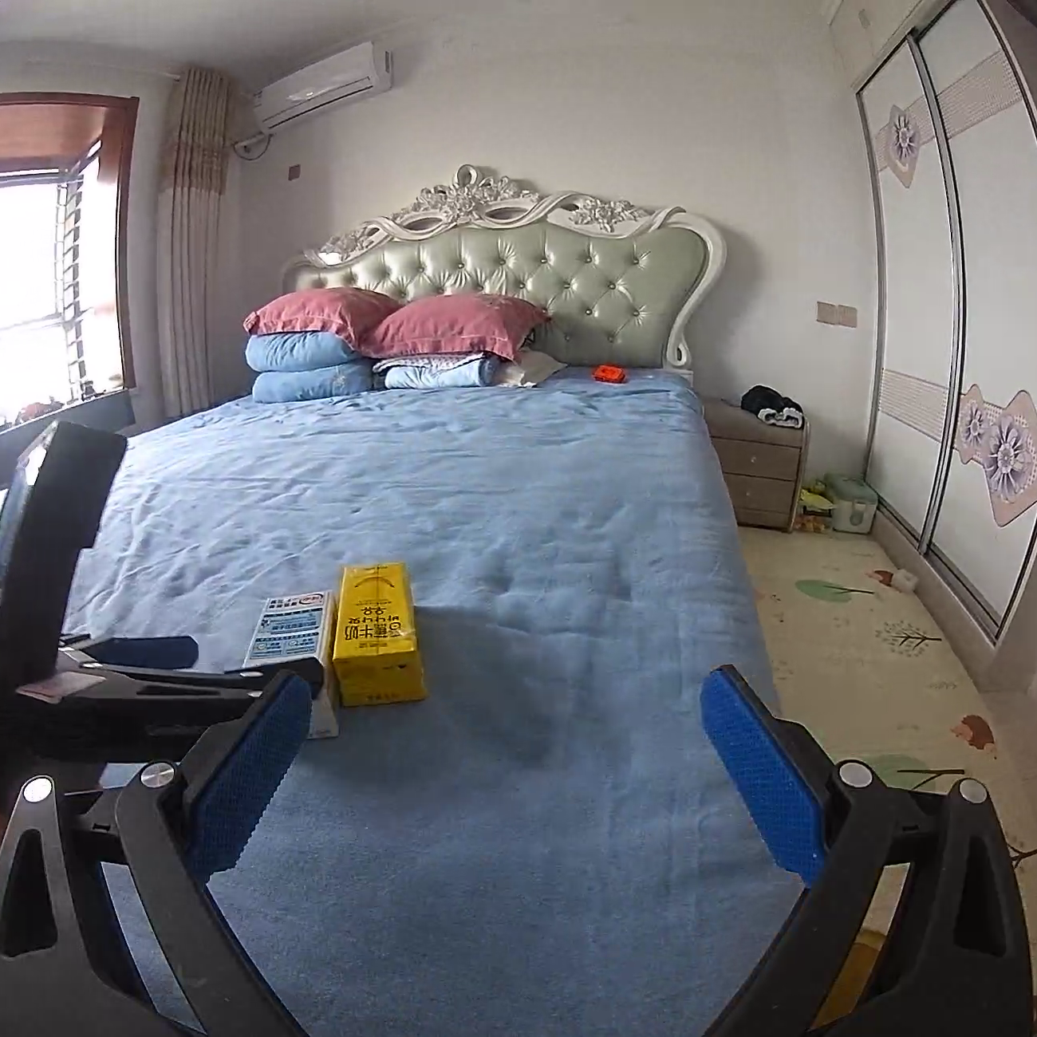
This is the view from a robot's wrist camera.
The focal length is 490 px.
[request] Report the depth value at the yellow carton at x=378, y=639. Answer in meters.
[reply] 0.276 meters
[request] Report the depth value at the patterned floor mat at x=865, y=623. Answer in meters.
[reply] 1.107 meters
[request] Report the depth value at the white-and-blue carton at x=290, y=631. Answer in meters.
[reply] 0.283 meters
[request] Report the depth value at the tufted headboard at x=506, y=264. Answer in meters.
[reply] 1.841 meters
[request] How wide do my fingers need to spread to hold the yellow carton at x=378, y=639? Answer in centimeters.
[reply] 5.1 centimeters
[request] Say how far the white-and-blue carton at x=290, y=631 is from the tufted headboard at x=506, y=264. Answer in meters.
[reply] 1.974 meters
